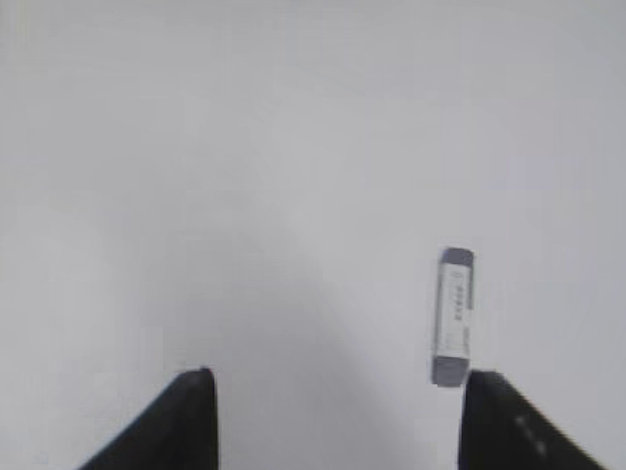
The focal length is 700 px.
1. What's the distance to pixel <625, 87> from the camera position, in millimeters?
Approximately 383 mm.
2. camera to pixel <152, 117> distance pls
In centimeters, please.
It's roughly 33.2 cm from the lens.
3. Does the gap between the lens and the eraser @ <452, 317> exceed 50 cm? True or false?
False
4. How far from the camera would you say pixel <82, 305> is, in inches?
Somewhere near 11.8 in.
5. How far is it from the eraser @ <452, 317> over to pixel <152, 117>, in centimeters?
Around 16.7 cm.
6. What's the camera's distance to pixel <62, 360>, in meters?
Approximately 0.292 m.
